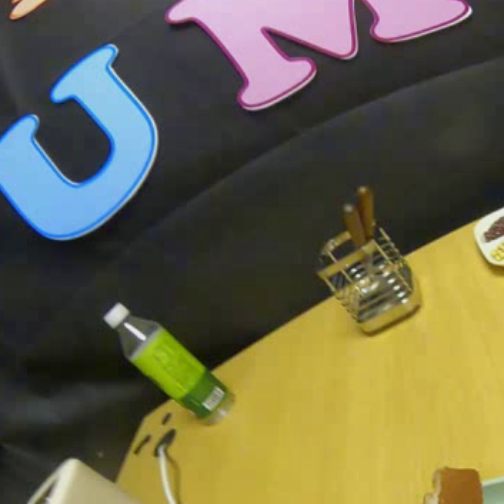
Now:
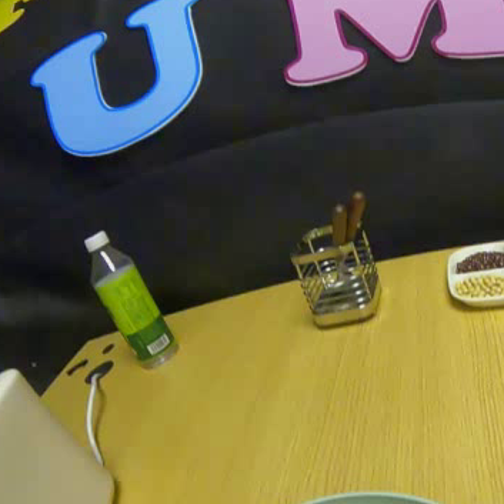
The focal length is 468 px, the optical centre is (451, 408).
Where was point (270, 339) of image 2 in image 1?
[322, 360]
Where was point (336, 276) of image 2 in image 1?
[368, 279]
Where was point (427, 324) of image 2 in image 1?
[476, 299]
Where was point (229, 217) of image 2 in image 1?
[240, 256]
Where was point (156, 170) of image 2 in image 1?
[150, 232]
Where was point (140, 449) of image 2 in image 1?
[226, 498]
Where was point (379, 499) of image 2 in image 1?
[487, 486]
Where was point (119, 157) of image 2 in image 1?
[107, 229]
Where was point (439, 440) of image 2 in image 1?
out of view
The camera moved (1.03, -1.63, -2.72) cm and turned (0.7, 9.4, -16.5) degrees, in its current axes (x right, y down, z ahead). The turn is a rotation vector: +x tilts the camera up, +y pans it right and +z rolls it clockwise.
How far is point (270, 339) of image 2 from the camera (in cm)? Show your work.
Match in image 1: (322, 360)
Lens distortion: too large to triangulate
Depth by eye ≈ 50.9 cm
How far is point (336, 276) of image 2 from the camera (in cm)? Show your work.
Match in image 1: (368, 279)
Lens distortion: too large to triangulate
Depth by eye ≈ 47.9 cm
